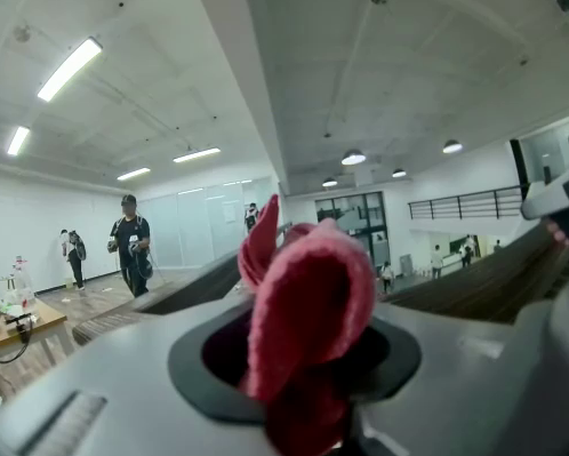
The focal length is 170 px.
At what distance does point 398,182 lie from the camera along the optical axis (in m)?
6.979

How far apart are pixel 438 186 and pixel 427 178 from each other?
65.0 centimetres

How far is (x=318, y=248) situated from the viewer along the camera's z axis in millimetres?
90

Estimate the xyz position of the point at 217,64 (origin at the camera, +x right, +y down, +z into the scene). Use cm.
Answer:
(-109.3, -257.3, 190.8)

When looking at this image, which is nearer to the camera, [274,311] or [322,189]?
[274,311]

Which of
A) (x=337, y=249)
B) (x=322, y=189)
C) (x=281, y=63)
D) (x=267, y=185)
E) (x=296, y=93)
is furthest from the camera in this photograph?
(x=322, y=189)

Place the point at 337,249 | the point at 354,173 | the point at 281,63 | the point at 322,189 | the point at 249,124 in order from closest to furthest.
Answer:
the point at 337,249
the point at 281,63
the point at 249,124
the point at 354,173
the point at 322,189

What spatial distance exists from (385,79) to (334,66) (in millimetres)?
1283

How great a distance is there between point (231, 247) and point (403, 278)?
25.594ft

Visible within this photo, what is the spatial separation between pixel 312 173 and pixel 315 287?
763.6 cm

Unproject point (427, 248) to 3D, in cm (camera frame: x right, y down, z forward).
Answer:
(721.2, 121.8, 718.8)

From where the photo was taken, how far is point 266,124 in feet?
5.366

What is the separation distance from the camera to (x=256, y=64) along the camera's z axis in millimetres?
832

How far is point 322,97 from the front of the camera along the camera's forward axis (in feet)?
10.176

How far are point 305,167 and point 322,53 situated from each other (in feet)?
16.562

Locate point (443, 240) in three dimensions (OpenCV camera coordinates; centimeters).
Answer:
(755.7, 80.6, 642.8)

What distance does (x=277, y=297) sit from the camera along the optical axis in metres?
0.092

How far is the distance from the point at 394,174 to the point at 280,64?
5820 millimetres

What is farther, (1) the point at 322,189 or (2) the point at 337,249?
(1) the point at 322,189

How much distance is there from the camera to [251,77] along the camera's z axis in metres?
0.948

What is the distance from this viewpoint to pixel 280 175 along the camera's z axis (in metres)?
3.845

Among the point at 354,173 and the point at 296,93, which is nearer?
the point at 296,93

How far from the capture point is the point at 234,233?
4.640m
